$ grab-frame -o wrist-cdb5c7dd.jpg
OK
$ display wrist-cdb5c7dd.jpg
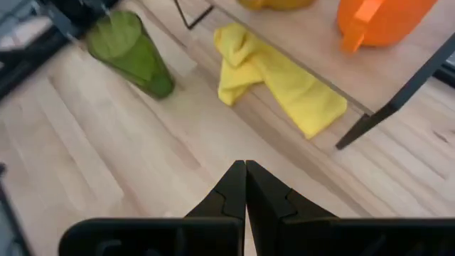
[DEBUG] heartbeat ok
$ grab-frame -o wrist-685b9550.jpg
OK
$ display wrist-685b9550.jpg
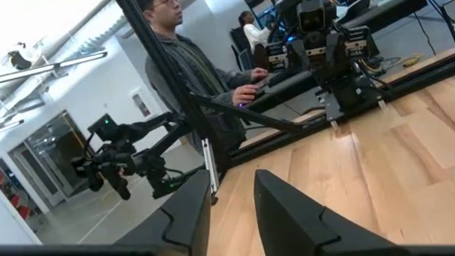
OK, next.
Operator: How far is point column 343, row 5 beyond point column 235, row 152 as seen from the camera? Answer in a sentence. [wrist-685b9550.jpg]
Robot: The gap is 366mm.
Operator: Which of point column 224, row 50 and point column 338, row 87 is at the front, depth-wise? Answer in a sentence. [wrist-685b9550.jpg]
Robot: It looks like point column 338, row 87 is nearer.
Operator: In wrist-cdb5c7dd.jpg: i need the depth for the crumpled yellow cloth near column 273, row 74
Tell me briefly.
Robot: Depth: 432mm.
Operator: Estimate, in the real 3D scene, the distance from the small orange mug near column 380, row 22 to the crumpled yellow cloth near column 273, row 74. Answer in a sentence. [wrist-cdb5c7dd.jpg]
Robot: That's roughly 221mm.
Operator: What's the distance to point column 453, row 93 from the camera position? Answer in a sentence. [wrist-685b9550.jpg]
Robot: That's 572mm.
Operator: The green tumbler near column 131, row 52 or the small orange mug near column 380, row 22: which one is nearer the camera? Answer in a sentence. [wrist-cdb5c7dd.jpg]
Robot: The small orange mug is in front.
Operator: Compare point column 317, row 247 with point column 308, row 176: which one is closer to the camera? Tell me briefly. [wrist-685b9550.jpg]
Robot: Looks like point column 317, row 247.
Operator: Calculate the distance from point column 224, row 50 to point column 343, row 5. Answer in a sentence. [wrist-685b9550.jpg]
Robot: They're about 4296mm apart.
